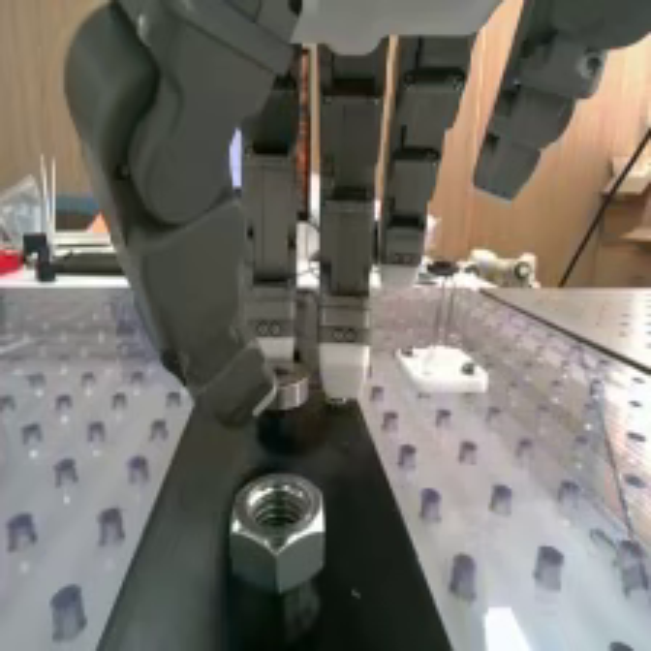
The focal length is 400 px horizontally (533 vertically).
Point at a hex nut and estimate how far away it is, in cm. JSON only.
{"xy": [280, 544], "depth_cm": 7.2}
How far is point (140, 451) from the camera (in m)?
0.15
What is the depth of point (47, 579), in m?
0.10
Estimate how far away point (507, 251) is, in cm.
277.3
